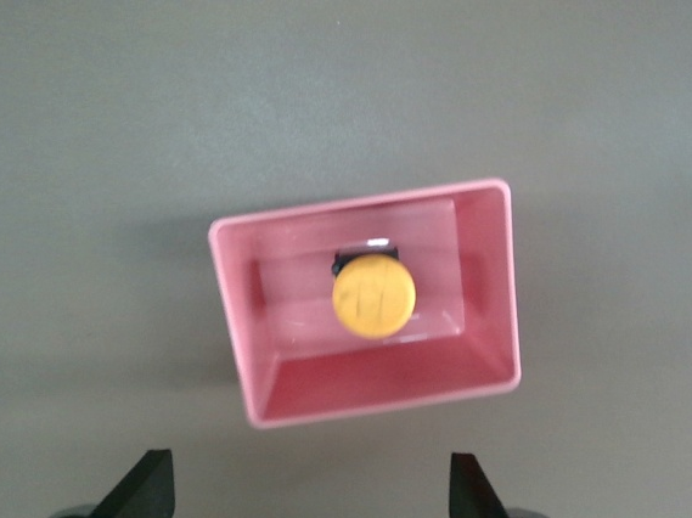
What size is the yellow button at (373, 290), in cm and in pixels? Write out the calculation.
Real size ≈ 4.0 cm
Opposite edges: (373, 254), (373, 338)
Size in the image = 338 − 254 = 84 px
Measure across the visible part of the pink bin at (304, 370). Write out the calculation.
Real size ≈ 14.3 cm
Opposite edges: (229, 325), (514, 284)
Size in the image = √((514 − 229)² + (325 − 284)²) = 288 px
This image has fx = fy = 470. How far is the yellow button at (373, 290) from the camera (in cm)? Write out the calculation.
Distance = focal length × real size ÷ size in the image = 470 × 4.0 ÷ 84 = 22.4 cm
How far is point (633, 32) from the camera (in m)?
0.276
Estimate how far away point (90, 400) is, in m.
0.307
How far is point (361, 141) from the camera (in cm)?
28.1
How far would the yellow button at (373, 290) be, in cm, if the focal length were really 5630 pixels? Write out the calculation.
Distance = focal length × real size ÷ size in the image = 5630 × 4.0 ÷ 84 = 268.1 cm
